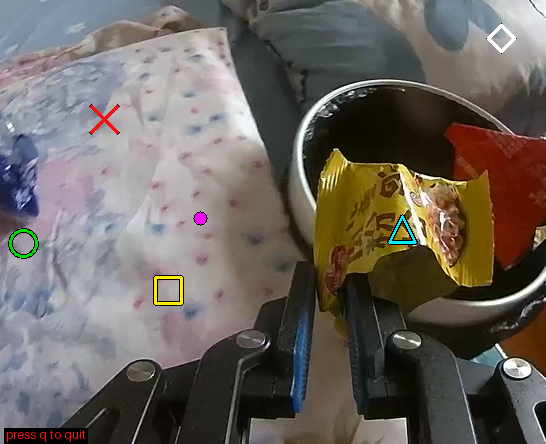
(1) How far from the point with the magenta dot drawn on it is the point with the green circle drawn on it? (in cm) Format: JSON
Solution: {"result_cm": 13.1}
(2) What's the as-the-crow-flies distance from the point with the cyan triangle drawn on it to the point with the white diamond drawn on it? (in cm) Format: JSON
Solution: {"result_cm": 39.1}
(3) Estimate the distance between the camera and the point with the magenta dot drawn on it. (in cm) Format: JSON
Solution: {"result_cm": 22.1}
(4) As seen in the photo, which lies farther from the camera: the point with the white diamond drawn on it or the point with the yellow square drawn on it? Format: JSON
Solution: {"result": "point with the white diamond drawn on it"}
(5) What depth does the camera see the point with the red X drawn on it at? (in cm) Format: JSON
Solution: {"result_cm": 27.1}
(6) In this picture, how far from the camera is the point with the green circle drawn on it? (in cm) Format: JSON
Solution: {"result_cm": 20.6}
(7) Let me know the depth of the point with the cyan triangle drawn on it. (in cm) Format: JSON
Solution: {"result_cm": 9.4}
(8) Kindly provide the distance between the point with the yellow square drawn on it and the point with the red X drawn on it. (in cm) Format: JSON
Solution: {"result_cm": 16.6}
